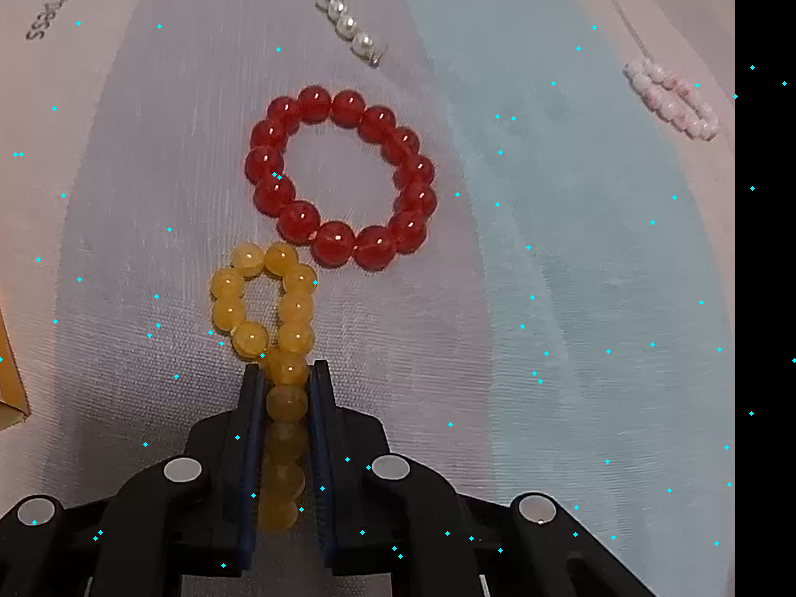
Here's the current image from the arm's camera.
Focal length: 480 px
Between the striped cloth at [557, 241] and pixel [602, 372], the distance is 2.2 in.
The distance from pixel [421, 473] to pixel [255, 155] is 4.9 in.
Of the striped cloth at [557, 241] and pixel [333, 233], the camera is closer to pixel [333, 233].
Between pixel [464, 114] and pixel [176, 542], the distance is 7.7 in.
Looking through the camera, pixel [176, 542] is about 2.4 in away.
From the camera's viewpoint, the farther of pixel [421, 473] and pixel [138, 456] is pixel [138, 456].
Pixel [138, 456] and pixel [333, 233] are 3.7 in apart.
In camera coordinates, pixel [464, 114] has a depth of 7.8 in.
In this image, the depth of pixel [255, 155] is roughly 6.3 in.
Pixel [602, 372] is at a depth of 6.6 in.
